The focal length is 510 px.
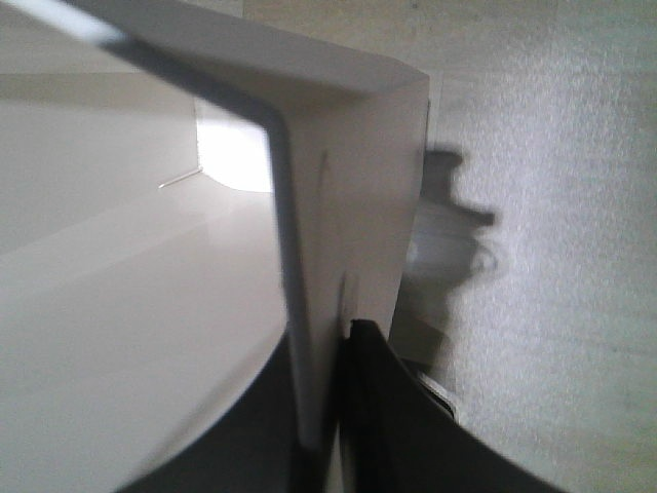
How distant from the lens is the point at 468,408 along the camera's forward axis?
731 mm

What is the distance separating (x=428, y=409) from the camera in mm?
78

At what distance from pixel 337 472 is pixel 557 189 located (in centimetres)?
62.2

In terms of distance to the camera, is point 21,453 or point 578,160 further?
point 578,160

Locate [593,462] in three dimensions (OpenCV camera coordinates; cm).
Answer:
(35.4, 31.5, 69.3)

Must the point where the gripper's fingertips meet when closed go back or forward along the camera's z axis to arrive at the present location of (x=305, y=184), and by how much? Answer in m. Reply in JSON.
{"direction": "back", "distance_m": 0.034}

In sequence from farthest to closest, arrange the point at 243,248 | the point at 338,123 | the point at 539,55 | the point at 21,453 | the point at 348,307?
the point at 539,55
the point at 243,248
the point at 21,453
the point at 348,307
the point at 338,123

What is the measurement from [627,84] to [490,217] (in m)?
0.221

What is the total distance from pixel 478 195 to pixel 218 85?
645 mm

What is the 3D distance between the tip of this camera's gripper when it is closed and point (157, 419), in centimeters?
17.0

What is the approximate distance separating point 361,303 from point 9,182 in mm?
306

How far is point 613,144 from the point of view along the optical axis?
625 mm

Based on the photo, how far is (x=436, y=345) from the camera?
2.429 feet

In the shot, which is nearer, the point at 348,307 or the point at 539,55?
the point at 348,307

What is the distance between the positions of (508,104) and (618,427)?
0.447m

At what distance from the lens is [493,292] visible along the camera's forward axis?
0.698 m

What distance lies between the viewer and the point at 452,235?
71.0 centimetres

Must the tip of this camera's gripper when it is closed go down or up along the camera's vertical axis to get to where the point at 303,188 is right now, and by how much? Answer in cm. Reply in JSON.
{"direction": "up", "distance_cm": 3.7}

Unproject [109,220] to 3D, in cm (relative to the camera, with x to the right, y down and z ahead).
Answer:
(-19.1, -0.8, 44.2)

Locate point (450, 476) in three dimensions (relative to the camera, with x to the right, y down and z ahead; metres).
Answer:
(0.014, 0.029, 0.060)

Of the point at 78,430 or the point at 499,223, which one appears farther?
the point at 499,223

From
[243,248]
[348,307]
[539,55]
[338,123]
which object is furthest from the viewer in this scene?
[539,55]

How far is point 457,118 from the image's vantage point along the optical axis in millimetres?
675

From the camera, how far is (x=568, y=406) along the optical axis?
68.7 centimetres

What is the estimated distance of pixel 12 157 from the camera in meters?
0.356

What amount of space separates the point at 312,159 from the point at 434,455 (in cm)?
5.2

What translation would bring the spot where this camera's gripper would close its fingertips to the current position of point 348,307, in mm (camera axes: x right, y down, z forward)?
(5, -9, 15)
